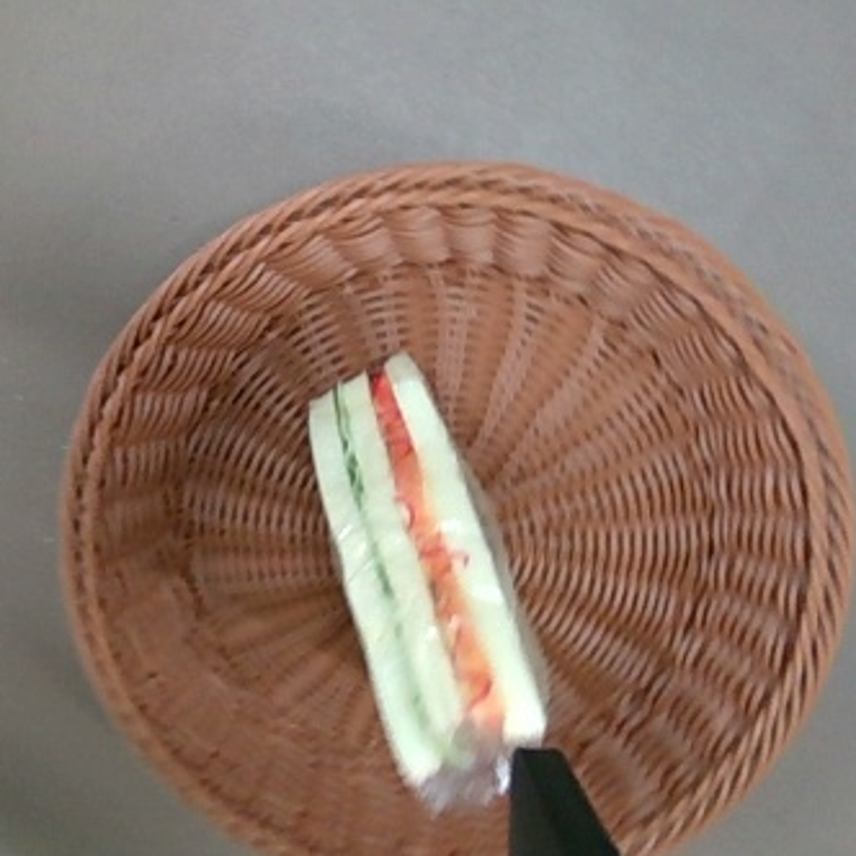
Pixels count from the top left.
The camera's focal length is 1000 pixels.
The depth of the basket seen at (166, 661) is 0.418 m.
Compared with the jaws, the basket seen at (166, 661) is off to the left.
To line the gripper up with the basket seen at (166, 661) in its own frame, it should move 0.042 m left and 0.081 m down.
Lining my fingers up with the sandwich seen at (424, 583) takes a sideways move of 0.055 m right.
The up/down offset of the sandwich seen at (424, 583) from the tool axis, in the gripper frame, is 0.023 m down.
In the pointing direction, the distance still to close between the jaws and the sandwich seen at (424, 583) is 0.167 m.
